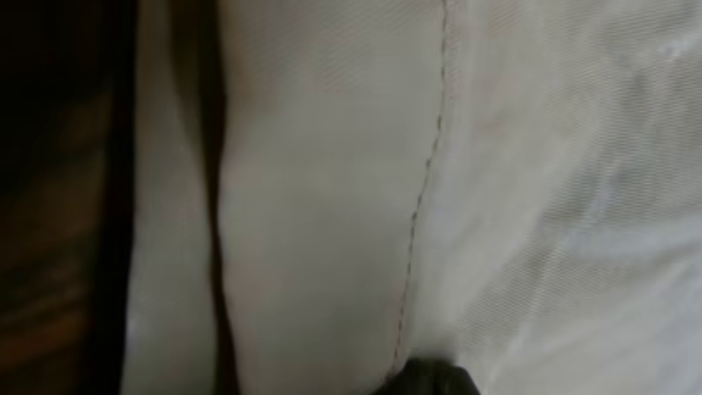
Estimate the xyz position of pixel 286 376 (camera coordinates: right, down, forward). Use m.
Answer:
(-0.009, 0.025, 0.081)

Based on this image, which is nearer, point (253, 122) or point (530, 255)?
point (253, 122)

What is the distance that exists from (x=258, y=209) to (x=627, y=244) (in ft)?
0.23

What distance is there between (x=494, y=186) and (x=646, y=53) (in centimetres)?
3.7

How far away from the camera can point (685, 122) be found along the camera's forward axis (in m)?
0.10

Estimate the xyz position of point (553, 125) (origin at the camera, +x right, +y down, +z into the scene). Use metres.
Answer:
(0.033, -0.012, 0.090)

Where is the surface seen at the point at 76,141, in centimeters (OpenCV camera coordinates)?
(-2.9, -0.6, 6.5)

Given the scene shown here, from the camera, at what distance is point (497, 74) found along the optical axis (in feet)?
0.27

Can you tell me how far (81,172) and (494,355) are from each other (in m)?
0.07

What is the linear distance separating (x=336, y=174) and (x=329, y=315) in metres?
0.02

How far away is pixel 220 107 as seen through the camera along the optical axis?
0.07 m

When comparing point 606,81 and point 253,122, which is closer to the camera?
point 253,122

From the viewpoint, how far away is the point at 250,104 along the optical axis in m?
0.07

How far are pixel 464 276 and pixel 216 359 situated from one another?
0.04 m

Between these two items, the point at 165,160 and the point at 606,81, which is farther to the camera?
the point at 606,81

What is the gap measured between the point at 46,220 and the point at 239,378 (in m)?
0.03

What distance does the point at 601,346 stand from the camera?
0.353 ft

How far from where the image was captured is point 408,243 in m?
0.08

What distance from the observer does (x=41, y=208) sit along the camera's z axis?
66 millimetres

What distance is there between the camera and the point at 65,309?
0.07 metres

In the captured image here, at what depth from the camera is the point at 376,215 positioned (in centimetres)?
8.1
